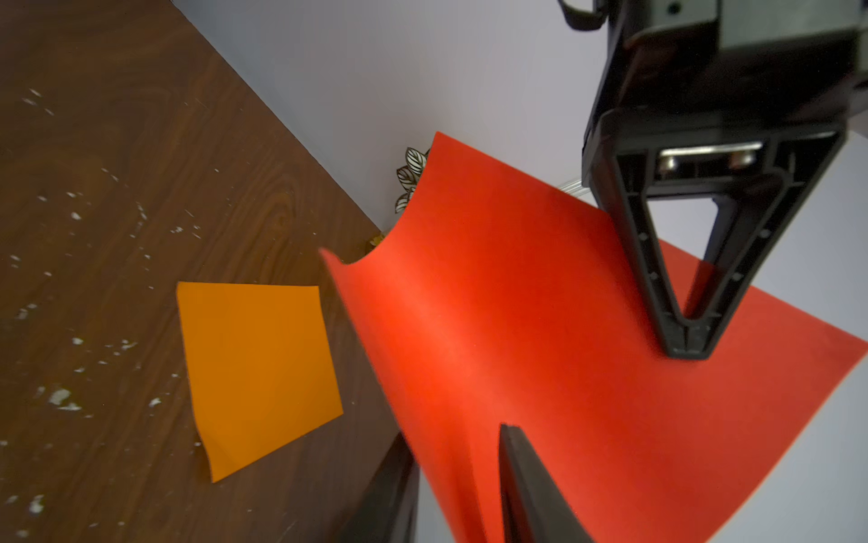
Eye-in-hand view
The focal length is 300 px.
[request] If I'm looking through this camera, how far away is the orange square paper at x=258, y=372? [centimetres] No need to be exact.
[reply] 39 cm
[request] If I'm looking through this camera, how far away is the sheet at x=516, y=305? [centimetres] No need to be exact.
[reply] 14 cm
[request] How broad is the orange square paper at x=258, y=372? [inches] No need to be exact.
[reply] 8 in
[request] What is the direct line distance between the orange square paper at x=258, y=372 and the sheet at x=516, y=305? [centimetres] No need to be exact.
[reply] 39 cm
